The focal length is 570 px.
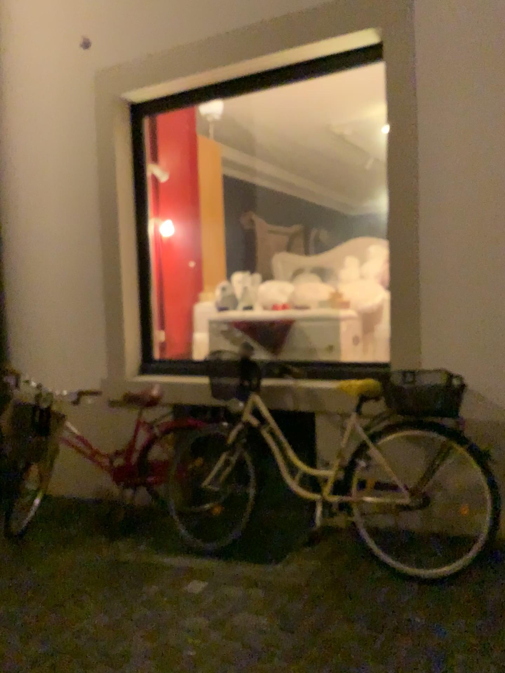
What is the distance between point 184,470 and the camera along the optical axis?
11.7 feet

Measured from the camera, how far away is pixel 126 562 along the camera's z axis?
3045mm

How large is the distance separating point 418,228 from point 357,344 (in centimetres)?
82

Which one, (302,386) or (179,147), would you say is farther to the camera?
(179,147)

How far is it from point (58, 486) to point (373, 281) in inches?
106

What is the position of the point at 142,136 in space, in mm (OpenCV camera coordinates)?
(-779, -1371, 4051)

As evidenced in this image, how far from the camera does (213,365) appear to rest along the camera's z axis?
332 centimetres

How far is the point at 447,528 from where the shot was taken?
9.16 feet

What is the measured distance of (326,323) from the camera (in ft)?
11.7

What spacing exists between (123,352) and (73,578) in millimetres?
1561

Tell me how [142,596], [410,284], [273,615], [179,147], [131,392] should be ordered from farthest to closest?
1. [179,147]
2. [131,392]
3. [410,284]
4. [142,596]
5. [273,615]

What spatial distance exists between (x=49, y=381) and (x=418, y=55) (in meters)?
3.30

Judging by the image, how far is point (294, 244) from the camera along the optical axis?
3572 mm

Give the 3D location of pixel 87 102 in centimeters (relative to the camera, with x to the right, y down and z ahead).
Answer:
(-116, -159, 399)

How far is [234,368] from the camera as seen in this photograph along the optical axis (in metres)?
3.33

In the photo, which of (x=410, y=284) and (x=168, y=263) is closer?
(x=410, y=284)

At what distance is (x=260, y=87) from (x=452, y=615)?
3.06 m

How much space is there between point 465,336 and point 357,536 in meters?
1.16

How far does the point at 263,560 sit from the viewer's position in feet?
9.63

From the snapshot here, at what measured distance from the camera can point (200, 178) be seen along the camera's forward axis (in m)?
4.32

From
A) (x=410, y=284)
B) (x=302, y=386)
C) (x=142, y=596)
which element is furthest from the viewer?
(x=302, y=386)

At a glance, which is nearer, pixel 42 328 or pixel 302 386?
pixel 302 386

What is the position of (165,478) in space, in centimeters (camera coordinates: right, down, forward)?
(-54, 94, 359)
